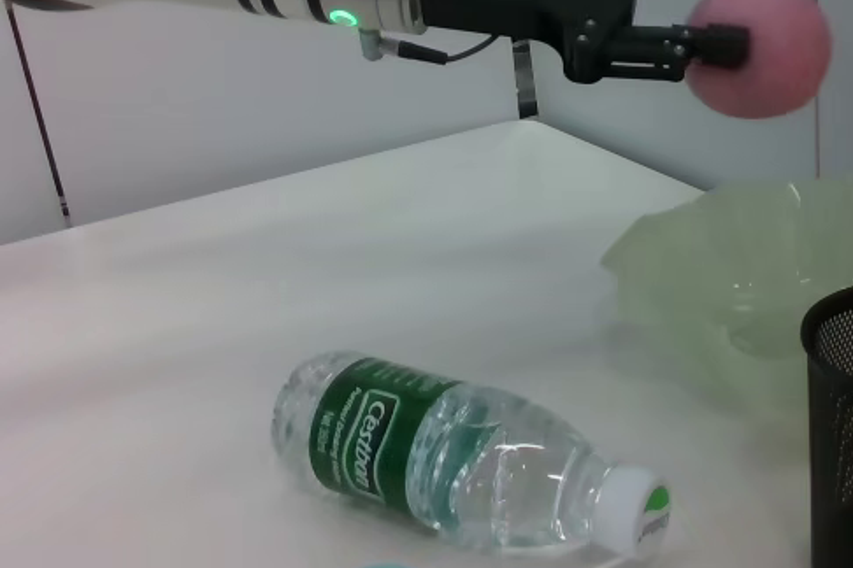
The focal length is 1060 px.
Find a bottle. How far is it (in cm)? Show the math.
Location: (462, 456)
Endpoints: (451, 541), (491, 390)
Size in pixels = √((491 − 451)² + (541 − 390)²) = 156 px
Physical size ≈ 6.1 cm
Distance = focal length × physical size / size in pixels = 1060 × 6.1 / 156 = 41.4 cm
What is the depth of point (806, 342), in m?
0.369
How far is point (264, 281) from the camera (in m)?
0.714
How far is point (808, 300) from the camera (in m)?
0.602
